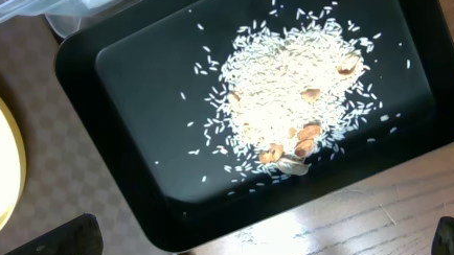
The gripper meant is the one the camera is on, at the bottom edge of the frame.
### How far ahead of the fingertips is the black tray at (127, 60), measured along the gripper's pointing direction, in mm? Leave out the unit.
206

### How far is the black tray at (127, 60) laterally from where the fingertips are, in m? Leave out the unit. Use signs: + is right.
-0.114

